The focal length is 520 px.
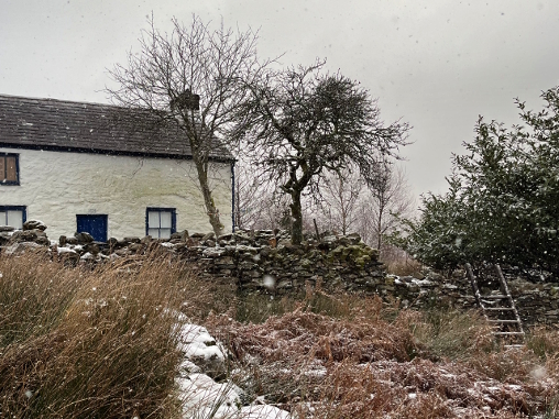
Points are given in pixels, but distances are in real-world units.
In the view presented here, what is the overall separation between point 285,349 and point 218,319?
1.37 m

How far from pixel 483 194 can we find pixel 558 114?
88.9 inches

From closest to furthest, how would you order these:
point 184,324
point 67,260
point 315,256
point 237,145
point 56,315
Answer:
1. point 56,315
2. point 184,324
3. point 67,260
4. point 315,256
5. point 237,145

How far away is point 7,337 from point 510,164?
1134 centimetres

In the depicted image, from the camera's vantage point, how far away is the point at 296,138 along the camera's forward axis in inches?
672

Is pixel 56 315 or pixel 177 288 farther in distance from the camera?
pixel 177 288

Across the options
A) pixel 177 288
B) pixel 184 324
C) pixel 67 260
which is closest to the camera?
pixel 184 324

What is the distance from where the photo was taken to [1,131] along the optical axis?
17.1 m

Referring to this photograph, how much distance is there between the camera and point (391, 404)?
3626 mm

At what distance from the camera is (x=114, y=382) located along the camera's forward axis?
3.10 metres

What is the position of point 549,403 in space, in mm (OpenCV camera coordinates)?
(2289, 1651, 4572)

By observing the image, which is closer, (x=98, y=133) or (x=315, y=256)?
(x=315, y=256)

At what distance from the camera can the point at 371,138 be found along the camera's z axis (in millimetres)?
17089

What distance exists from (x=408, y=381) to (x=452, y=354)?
206 cm

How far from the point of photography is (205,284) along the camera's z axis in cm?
913

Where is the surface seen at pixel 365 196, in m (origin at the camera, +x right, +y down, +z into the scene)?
(5.18, -0.78, 32.08)

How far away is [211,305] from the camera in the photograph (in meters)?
8.34

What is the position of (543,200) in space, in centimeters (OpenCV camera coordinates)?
(567, -18, 1171)

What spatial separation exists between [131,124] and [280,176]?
19.3 feet

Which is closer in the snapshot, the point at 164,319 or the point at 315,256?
the point at 164,319

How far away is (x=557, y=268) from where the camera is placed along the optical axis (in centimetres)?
1222

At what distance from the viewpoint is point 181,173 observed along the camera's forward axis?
19135mm

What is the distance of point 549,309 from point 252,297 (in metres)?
6.34
